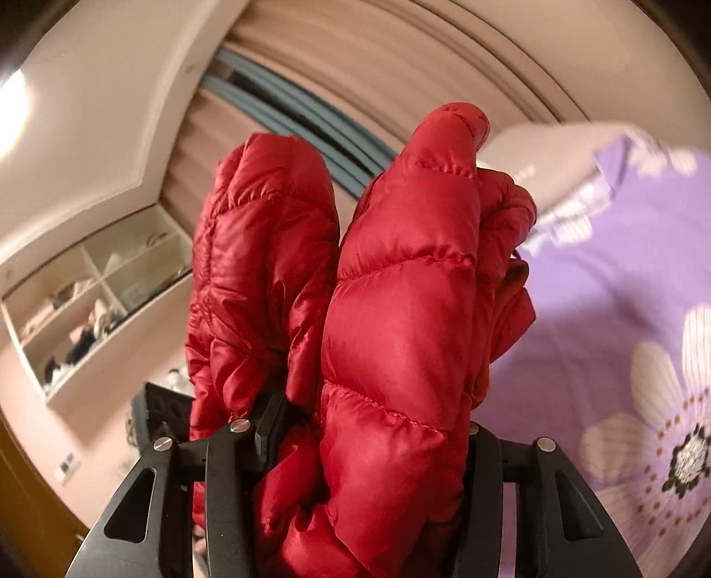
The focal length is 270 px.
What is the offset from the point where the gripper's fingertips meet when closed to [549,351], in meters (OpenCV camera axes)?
(0.193, 0.009, 0.089)

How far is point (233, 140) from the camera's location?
136.2cm

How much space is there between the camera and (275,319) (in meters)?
0.094

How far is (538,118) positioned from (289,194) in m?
1.307

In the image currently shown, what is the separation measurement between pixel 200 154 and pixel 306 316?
205.3cm

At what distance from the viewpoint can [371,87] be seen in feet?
3.200

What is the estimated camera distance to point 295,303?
0.297 ft

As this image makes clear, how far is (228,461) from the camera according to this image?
0.209ft

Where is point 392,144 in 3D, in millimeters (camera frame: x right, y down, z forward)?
(177, -731, 1086)

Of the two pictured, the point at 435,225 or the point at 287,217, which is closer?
the point at 435,225

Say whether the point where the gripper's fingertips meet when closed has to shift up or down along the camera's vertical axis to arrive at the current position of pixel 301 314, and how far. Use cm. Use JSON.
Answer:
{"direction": "up", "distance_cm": 3.4}

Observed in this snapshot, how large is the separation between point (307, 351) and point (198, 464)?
0.174 ft

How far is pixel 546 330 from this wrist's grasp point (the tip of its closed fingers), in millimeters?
234

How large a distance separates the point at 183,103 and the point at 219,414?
215.0cm

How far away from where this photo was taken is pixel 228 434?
74 millimetres

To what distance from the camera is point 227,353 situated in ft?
0.292

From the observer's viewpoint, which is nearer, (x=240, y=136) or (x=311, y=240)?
(x=311, y=240)

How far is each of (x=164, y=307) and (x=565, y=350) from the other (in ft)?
6.545

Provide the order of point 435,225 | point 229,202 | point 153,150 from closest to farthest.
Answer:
1. point 435,225
2. point 229,202
3. point 153,150

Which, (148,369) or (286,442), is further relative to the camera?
(148,369)

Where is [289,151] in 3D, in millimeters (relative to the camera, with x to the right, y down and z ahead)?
(-26, -61, 95)

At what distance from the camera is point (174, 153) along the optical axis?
5.067ft

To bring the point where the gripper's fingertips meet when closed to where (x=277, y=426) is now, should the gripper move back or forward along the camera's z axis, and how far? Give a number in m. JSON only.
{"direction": "back", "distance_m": 0.049}

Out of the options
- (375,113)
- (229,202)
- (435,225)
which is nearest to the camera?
(435,225)

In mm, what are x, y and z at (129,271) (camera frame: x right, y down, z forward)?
(-1556, -239, 1432)

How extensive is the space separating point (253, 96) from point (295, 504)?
1773 millimetres

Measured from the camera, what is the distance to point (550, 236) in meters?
0.330
